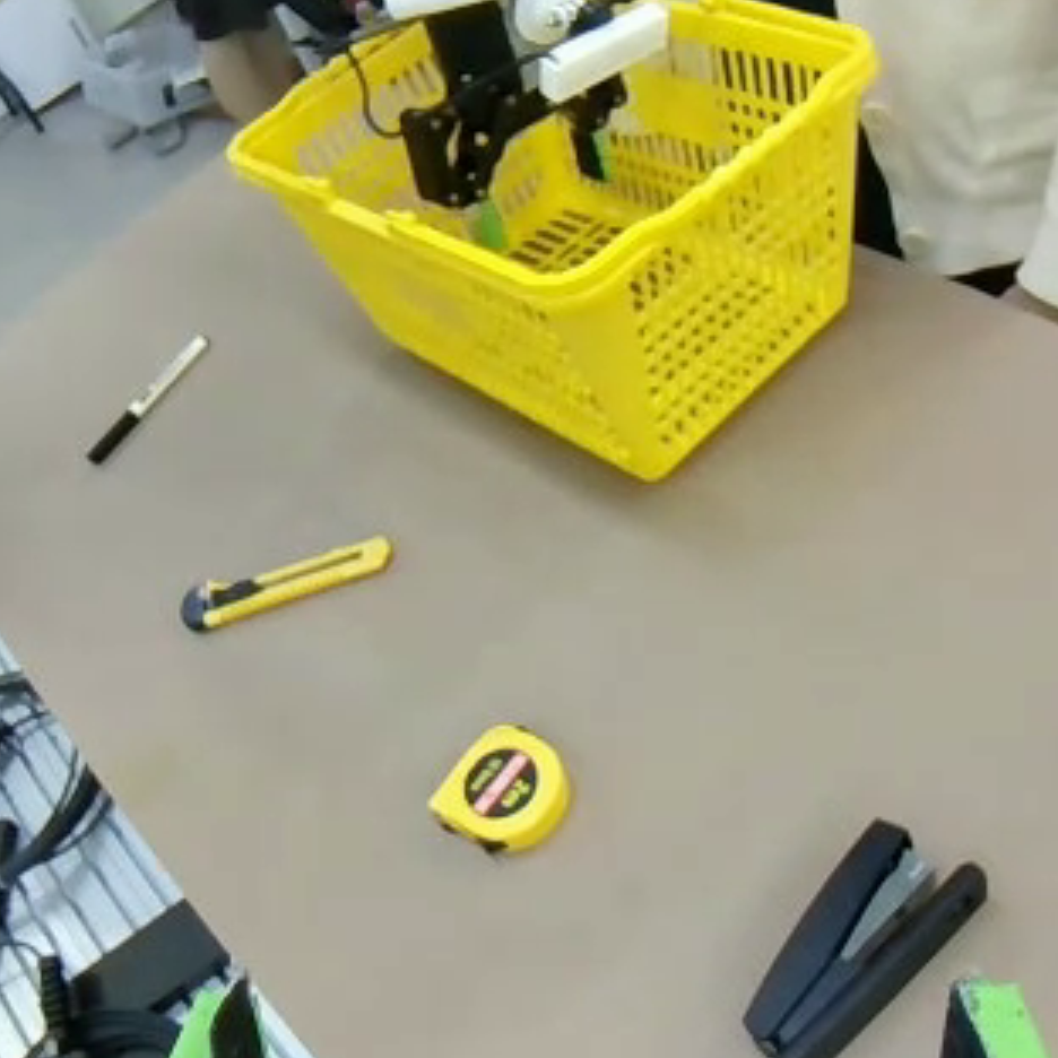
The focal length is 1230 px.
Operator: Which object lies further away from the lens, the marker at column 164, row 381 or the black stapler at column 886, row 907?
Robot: The marker.
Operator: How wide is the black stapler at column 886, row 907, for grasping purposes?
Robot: About 2.0 inches.
